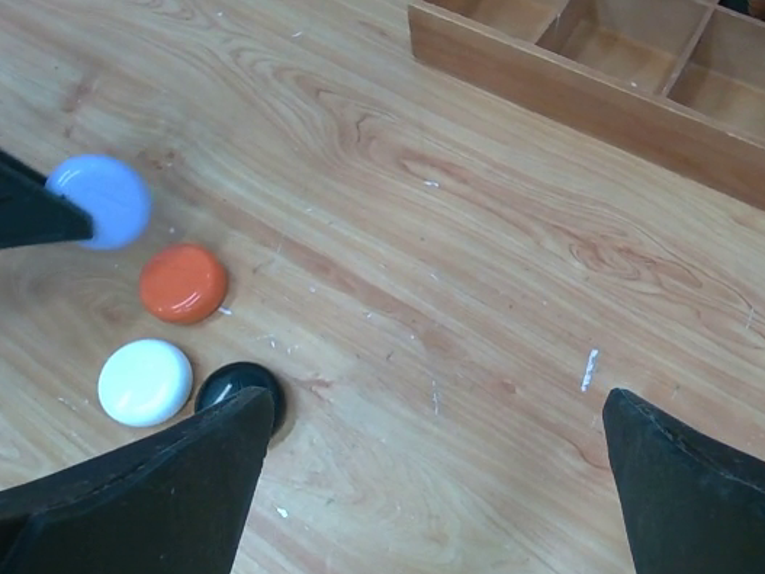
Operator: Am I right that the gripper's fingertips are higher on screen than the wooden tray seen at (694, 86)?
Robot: no
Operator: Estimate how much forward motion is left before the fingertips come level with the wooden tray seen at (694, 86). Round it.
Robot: about 12 in
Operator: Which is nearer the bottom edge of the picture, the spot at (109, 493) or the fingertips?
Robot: the spot at (109, 493)
